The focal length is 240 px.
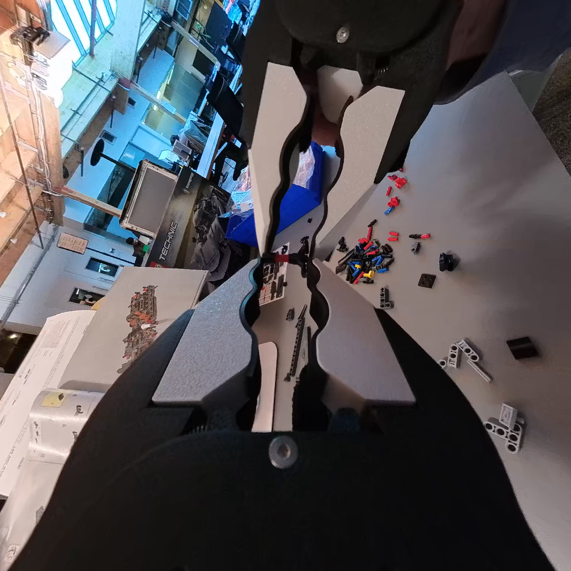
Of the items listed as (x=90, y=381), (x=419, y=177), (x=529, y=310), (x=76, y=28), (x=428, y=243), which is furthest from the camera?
(x=76, y=28)

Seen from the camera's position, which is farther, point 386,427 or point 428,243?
point 428,243

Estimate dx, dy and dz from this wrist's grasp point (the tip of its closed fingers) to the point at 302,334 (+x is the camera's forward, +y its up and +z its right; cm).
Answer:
(29.2, -10.6, 3.0)

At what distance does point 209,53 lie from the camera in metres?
4.850

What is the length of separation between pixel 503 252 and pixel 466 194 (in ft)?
0.303

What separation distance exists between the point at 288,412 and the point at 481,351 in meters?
0.293

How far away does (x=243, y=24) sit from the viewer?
4.273m

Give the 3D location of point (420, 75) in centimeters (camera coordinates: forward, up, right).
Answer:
(10.7, 9.4, 6.0)

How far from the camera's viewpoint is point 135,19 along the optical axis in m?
4.521

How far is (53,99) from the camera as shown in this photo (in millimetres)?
3714

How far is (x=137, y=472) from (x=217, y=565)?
0.071 ft

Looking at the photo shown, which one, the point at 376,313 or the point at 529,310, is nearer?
the point at 376,313

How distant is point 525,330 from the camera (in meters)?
0.215

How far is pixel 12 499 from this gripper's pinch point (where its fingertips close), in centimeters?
52.0

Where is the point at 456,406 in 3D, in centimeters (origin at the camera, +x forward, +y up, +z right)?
(6.1, -3.1, 4.4)

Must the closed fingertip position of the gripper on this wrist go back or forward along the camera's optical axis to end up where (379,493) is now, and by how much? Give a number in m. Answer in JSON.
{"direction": "back", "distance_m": 0.108}

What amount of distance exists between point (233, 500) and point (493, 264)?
0.312m

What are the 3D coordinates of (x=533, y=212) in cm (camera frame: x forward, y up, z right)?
(23.8, 7.3, 24.6)

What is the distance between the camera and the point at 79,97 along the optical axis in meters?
4.991

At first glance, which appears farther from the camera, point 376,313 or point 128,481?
point 376,313

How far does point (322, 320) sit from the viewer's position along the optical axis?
0.314ft

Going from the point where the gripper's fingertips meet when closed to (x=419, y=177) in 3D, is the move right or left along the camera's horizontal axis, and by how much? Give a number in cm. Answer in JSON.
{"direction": "right", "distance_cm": 20.0}

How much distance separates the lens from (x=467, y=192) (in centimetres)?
29.6

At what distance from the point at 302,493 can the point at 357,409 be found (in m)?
0.025

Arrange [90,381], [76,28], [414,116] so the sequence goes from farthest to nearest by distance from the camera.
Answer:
1. [76,28]
2. [90,381]
3. [414,116]

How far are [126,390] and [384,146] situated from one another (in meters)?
0.144

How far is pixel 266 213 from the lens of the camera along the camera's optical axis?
0.472 ft
